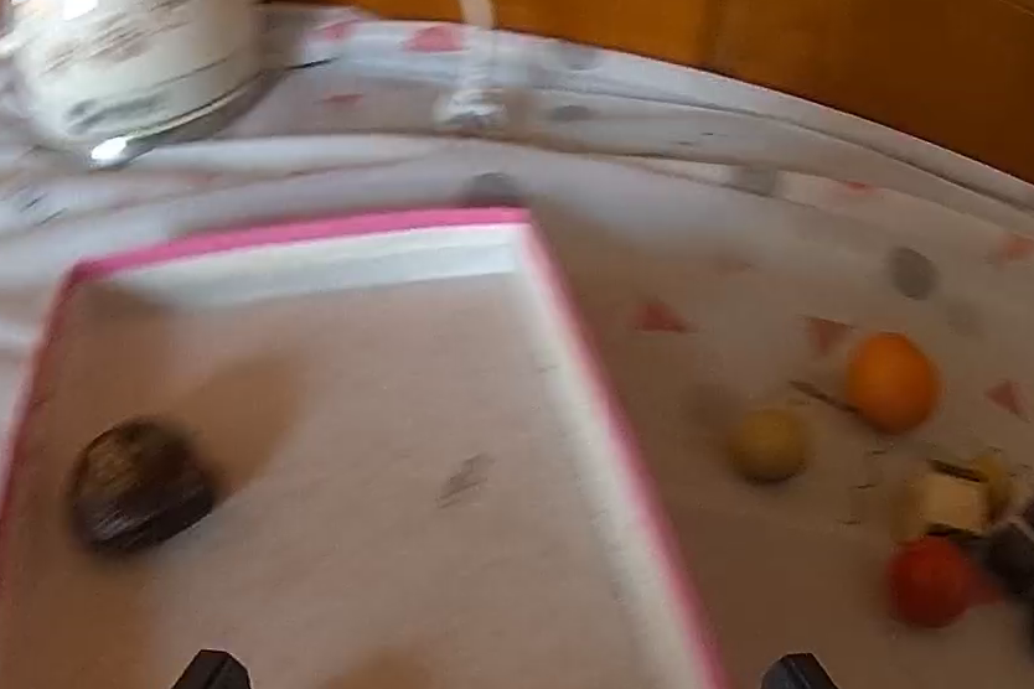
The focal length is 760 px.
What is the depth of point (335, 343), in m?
0.278
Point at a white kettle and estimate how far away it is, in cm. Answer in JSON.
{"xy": [127, 31], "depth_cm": 31.9}
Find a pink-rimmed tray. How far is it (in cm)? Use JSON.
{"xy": [437, 563], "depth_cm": 22.2}
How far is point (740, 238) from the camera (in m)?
0.345
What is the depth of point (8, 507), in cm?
19.3
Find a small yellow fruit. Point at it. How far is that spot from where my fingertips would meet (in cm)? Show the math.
Where the fingertips would meet: pixel (503, 651), depth ≈ 13.1 cm
Small yellow fruit: pixel (768, 440), depth ≈ 25.2 cm
Ahead = object depth − fingertip depth = 25.2 − 13.1 = 12.1 cm
Right of the fingertips ≈ 9.1 cm
Down from the fingertips ≈ -3.9 cm
Straight-line distance = √(ahead² + right² + down²) = √(12.1² + 9.1² + (-3.9)²) = 15.6 cm
